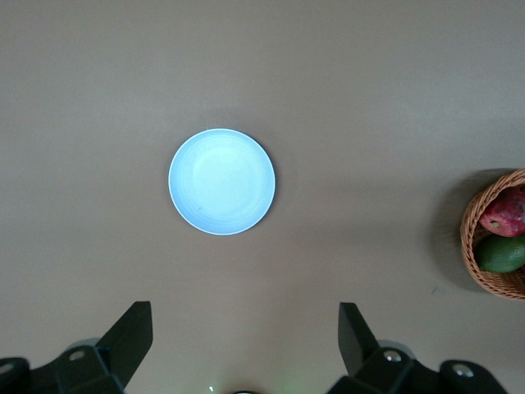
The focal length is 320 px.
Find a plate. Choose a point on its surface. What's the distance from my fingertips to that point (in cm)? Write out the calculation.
Where the fingertips would meet: at (245, 320), depth ~ 16.4 cm
Plate: at (221, 178), depth ~ 60.8 cm
Forward = object depth - fingertip depth = 60.8 - 16.4 = 44.4 cm
Right of the fingertips ~ -7.2 cm
Down from the fingertips ~ -10.4 cm
Total distance = sqrt(forward**2 + right**2 + down**2) = sqrt(44.4**2 + (-7.2)**2 + (-10.4)**2) = 46.2 cm
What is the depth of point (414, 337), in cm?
65.9
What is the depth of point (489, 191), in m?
0.532
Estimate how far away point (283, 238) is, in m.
0.631
